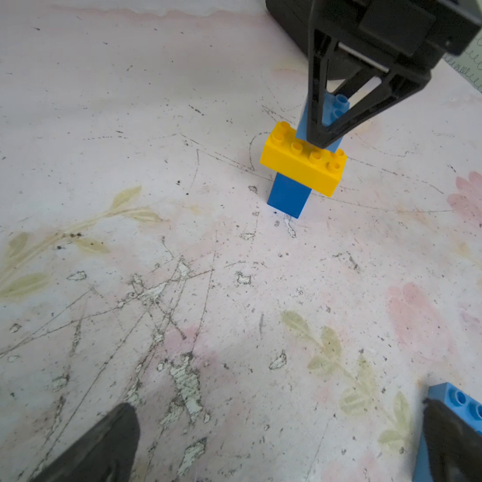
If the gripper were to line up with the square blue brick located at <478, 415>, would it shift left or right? right
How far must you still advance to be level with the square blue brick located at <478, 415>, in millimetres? 67
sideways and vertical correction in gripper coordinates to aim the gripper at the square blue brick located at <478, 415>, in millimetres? right: 133 / down: 92
